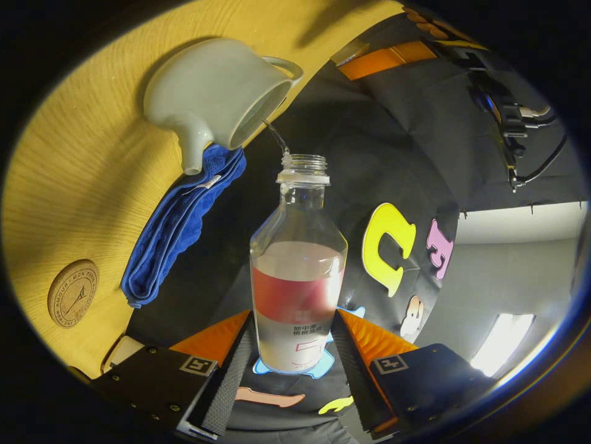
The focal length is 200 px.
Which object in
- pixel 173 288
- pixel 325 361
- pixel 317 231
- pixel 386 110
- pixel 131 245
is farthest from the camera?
pixel 325 361

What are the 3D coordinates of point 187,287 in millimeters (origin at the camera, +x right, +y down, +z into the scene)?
(-274, 188, 425)

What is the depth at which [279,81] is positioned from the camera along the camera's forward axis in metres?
0.08

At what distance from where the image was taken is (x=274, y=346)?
0.12m

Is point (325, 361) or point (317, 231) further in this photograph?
point (325, 361)

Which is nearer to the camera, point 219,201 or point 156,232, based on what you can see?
point 156,232

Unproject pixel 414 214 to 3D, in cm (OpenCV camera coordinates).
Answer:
(45.9, -3.4, 67.3)

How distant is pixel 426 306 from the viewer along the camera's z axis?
0.87 meters

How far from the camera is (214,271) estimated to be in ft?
1.52

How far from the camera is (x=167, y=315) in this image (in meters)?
0.39

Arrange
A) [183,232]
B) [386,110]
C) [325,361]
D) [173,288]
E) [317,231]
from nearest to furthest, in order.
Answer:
1. [317,231]
2. [183,232]
3. [173,288]
4. [386,110]
5. [325,361]

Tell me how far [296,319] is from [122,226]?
0.21m

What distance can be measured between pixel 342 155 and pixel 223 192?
0.34 meters

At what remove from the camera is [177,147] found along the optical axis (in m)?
0.18

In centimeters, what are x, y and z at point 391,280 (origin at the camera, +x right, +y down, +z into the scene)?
(38.3, 26.0, 69.5)

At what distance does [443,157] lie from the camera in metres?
0.60

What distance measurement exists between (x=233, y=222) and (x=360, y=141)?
43.4 centimetres

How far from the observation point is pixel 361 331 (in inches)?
3.92

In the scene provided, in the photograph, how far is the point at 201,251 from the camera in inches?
17.91

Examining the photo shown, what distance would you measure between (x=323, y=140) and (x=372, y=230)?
350 mm

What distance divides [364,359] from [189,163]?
0.14m

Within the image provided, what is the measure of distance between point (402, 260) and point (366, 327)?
738mm

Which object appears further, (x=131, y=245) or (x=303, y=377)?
(x=303, y=377)
